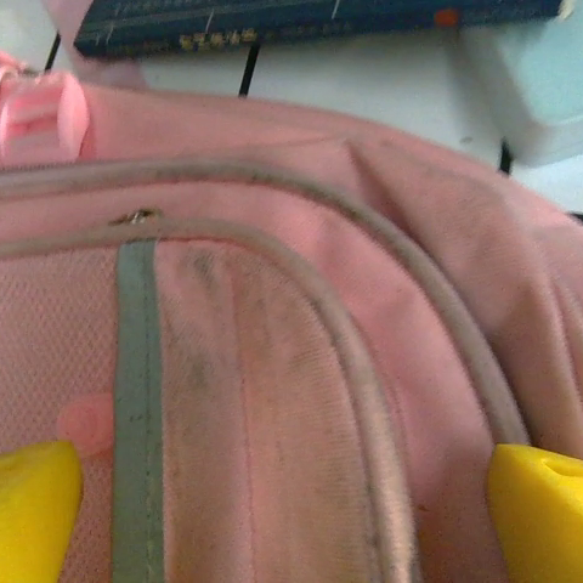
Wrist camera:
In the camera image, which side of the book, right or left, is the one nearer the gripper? right
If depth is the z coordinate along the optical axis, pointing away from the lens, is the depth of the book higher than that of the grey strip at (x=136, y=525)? yes
